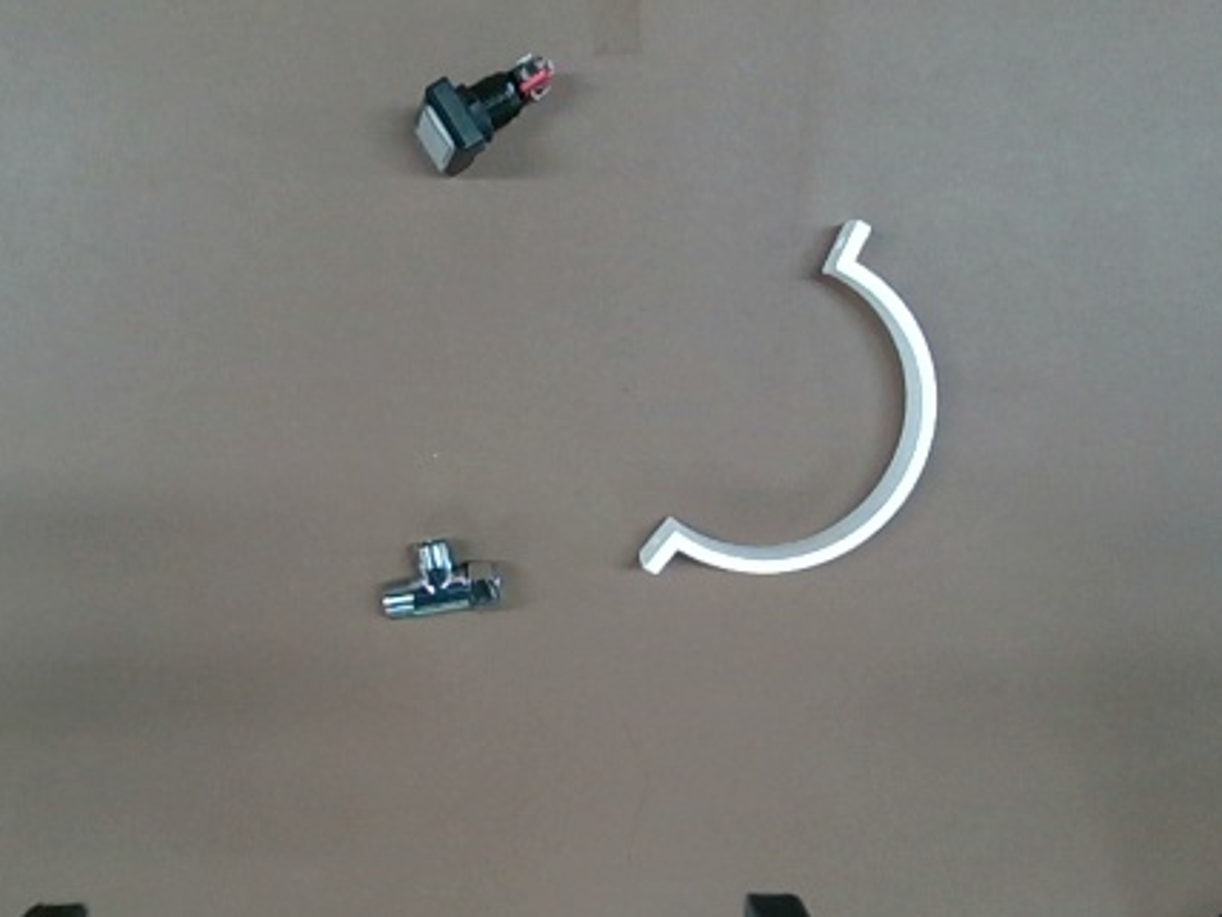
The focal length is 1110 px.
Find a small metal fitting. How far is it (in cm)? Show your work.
Position in the image: (446, 587)
Opposite edges: (441, 541), (441, 612)
Size in pixels = 612 − 541 = 71 px
Actual size ≈ 3.6 cm
Depth = focal length × actual size / size in pixels = 1110 × 3.6 / 71 = 56.3 cm
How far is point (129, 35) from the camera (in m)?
0.527
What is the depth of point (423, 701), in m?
0.583
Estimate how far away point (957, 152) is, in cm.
52.8
